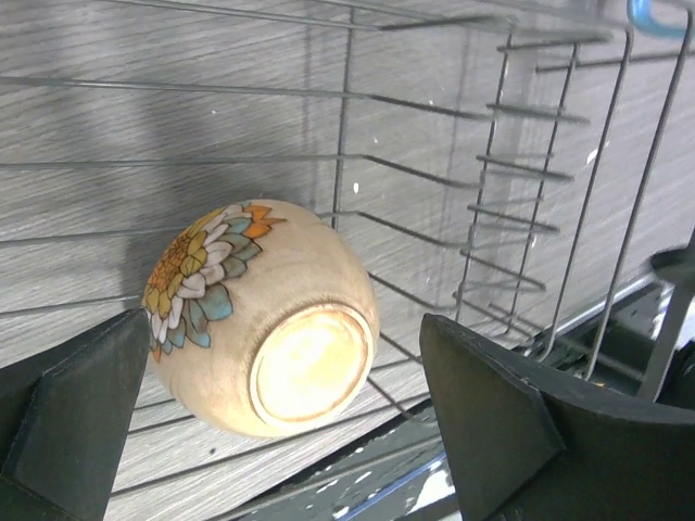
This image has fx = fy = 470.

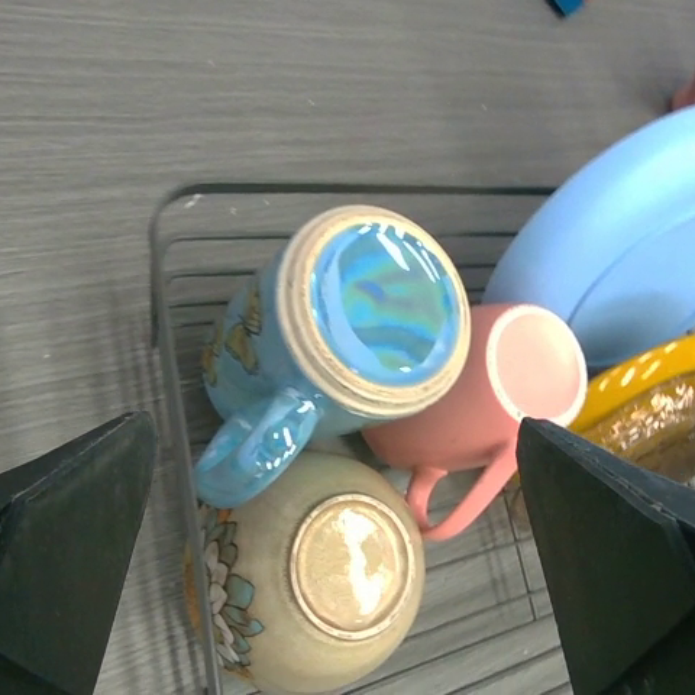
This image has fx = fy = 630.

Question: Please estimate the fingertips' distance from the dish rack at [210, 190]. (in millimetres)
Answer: 260 millimetres

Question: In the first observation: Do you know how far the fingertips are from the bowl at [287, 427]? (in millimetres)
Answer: 68 millimetres

